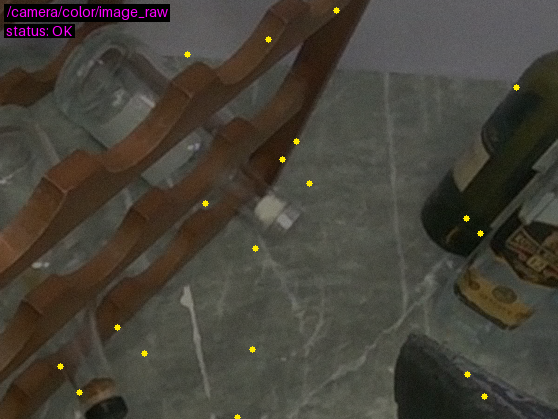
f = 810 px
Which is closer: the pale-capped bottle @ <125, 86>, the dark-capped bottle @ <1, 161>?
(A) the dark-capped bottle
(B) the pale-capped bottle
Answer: (A) the dark-capped bottle
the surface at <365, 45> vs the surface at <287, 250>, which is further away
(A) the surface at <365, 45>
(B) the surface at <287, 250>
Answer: (A) the surface at <365, 45>
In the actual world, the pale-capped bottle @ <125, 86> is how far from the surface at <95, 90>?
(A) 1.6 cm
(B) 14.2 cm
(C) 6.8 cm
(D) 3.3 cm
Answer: (D) 3.3 cm
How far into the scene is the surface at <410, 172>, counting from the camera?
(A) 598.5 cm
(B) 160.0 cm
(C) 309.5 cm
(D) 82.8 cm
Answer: (D) 82.8 cm
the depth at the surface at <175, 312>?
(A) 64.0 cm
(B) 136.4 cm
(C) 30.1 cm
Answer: (A) 64.0 cm
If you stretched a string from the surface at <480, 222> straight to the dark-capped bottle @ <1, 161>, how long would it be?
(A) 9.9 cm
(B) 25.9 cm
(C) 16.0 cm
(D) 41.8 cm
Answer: (D) 41.8 cm
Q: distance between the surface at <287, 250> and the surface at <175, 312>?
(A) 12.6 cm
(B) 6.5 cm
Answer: (A) 12.6 cm
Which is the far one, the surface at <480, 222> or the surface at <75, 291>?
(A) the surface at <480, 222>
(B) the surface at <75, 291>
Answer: (A) the surface at <480, 222>
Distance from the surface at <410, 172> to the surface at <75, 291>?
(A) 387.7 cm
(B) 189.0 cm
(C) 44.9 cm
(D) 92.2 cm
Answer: (C) 44.9 cm
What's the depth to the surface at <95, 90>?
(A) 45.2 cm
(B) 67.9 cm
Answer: (B) 67.9 cm
